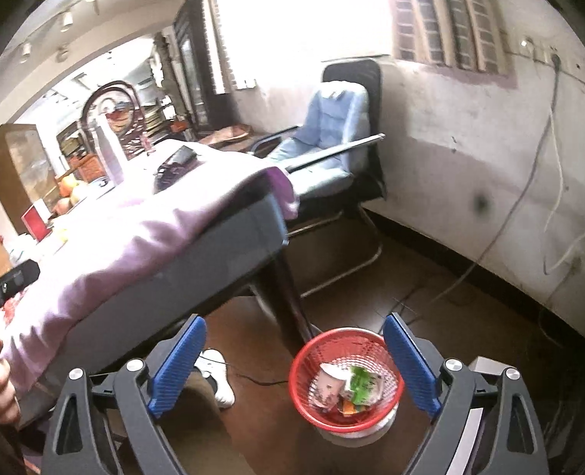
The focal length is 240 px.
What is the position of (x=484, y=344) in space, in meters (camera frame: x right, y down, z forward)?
(0.707, 0.380, 0.589)

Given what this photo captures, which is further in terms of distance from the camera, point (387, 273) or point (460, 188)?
point (387, 273)

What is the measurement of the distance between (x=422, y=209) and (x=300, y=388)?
2.691 ft

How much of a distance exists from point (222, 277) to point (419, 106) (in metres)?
0.770

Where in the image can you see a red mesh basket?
(341, 347)

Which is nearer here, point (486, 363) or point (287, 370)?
point (486, 363)

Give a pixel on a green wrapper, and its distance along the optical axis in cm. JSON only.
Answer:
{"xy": [360, 380], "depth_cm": 38.6}

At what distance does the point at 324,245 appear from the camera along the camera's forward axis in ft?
3.816

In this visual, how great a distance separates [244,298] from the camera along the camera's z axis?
100.3 centimetres

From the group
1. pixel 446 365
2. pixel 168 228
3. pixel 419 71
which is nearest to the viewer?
pixel 446 365

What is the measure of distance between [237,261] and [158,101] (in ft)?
13.711

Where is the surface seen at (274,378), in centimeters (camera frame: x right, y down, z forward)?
(-6.5, 48.9, 71.7)

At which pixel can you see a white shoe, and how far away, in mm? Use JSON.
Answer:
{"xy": [220, 378], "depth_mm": 700}

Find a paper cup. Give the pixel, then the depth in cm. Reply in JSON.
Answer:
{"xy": [327, 386], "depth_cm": 37.3}

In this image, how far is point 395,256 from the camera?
1007mm

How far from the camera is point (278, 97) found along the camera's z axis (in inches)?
45.72

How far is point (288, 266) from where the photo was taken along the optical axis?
1.144ft

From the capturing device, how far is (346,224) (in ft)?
4.069

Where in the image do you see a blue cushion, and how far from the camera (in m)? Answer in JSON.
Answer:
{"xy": [329, 132], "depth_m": 0.858}

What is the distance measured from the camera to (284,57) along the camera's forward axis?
0.915 meters

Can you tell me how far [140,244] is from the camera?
0.184 m

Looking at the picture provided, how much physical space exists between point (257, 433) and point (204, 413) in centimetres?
43.7
